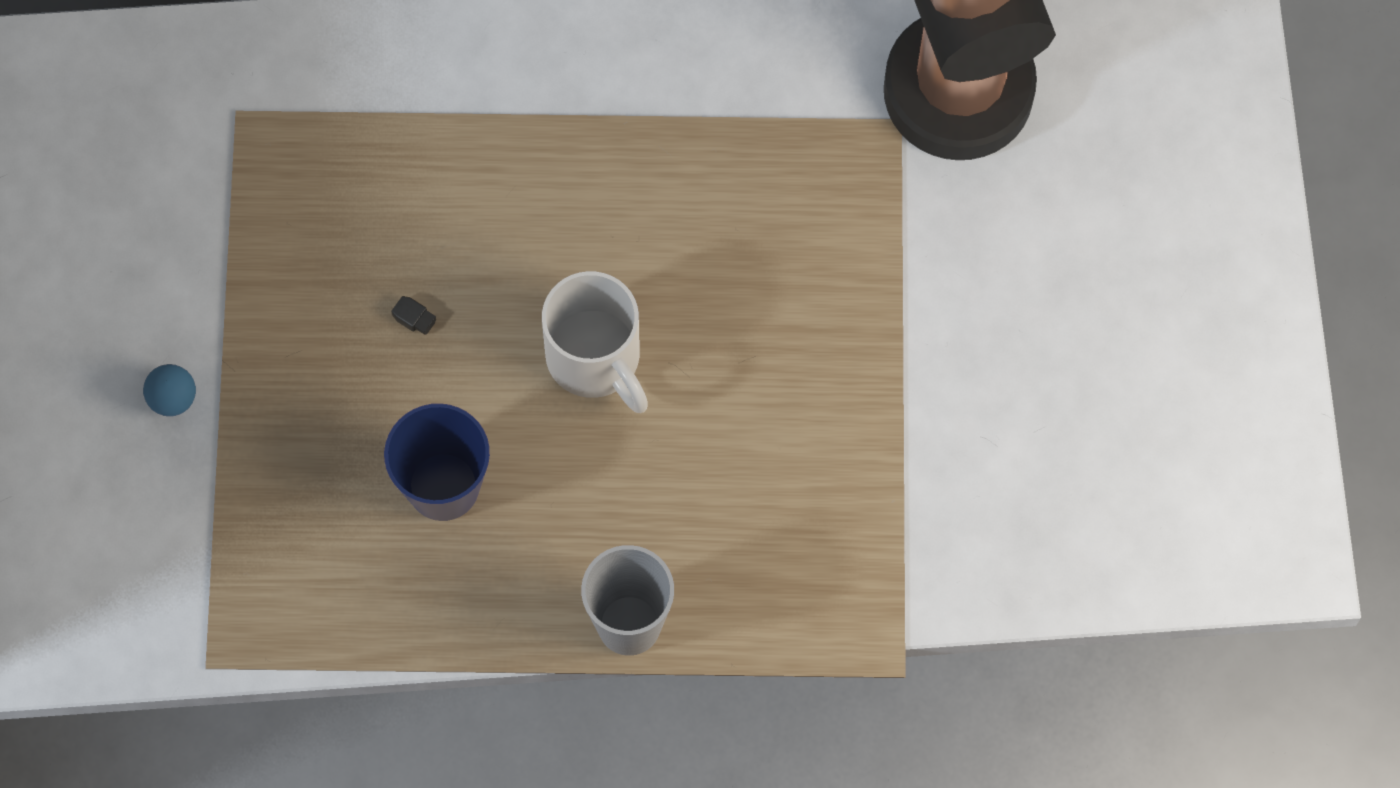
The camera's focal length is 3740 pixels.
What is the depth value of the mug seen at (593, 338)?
9.4 ft
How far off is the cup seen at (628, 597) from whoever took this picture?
9.2 ft
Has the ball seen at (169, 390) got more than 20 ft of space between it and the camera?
No
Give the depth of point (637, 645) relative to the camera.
9.0 ft
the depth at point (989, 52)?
9.0 ft
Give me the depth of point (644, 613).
9.2 ft
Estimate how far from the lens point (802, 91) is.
9.7 ft
